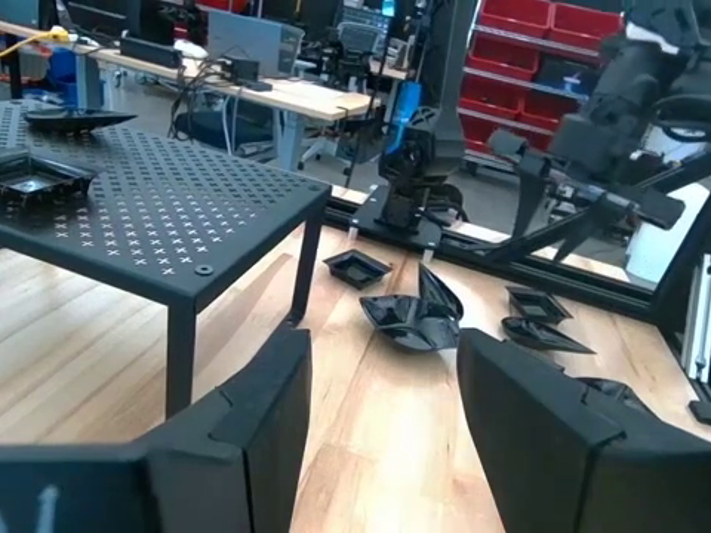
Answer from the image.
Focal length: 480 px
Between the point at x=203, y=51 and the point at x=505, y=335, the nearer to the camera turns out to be the point at x=505, y=335.
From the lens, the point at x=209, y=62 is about seven feet away.
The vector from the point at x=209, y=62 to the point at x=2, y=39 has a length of four feet.
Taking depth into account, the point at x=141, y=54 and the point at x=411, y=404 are seven feet apart.
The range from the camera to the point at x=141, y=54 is seven feet.
